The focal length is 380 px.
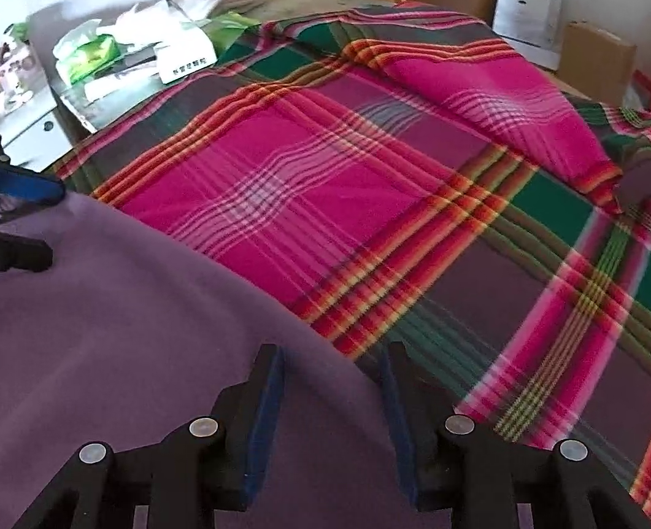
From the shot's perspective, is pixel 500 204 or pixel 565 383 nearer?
pixel 565 383

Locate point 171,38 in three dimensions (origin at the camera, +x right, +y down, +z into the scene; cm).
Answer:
(-22.7, -32.7, 44.9)

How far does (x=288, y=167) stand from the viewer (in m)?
0.18

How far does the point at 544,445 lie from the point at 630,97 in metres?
1.04

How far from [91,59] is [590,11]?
1.25 metres

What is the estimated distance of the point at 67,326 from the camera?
139mm

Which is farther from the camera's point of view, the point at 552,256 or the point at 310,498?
the point at 552,256

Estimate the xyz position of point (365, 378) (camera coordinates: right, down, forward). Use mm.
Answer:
(13, 37, 119)

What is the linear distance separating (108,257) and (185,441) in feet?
0.40

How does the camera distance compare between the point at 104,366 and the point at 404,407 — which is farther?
the point at 104,366

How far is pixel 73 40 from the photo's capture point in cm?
56.3

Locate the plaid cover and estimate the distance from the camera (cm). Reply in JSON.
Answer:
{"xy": [522, 179], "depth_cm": 16.9}

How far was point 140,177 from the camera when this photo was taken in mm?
193

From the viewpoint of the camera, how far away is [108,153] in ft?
0.69

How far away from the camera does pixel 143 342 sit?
13.4 centimetres

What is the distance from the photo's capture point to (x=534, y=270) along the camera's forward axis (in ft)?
0.46

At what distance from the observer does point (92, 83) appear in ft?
1.66

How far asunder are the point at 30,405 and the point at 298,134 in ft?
0.61
